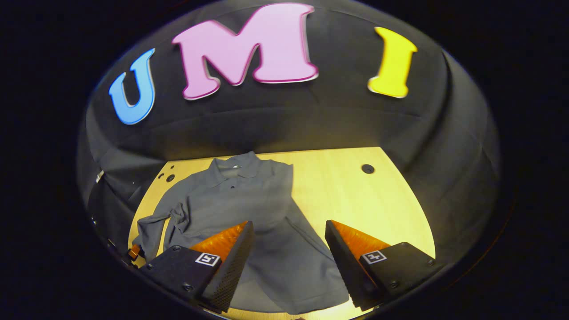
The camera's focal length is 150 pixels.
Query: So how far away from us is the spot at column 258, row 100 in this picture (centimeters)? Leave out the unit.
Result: 35.1
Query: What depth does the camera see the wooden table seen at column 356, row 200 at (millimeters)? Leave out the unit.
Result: 373
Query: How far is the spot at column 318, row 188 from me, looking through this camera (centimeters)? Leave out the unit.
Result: 43.0
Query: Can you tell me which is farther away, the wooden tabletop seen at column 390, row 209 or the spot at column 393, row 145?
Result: spot at column 393, row 145
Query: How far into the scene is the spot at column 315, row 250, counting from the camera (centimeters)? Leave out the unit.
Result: 27.3
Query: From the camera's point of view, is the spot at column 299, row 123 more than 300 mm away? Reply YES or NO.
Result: YES.
